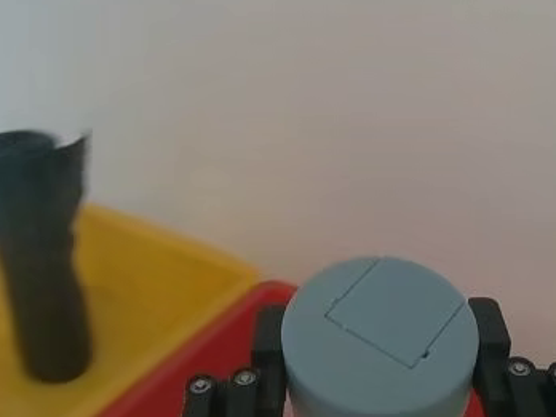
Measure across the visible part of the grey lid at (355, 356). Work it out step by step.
Actual size ≈ 4.6 cm
Opposite edges: (285, 358), (477, 355)
Size in the image = √((477 - 285)² + (358 - 355)²) = 192 px
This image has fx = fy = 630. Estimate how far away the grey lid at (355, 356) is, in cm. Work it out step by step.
Distance from the camera = focal length · actual size / size in the image = 630 · 4.6 / 192 = 15.1 cm
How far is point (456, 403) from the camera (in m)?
0.15
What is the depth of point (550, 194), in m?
0.36
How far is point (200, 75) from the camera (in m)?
0.49
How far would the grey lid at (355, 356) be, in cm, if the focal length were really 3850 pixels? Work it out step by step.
Distance from the camera = focal length · actual size / size in the image = 3850 · 4.6 / 192 = 92.2 cm
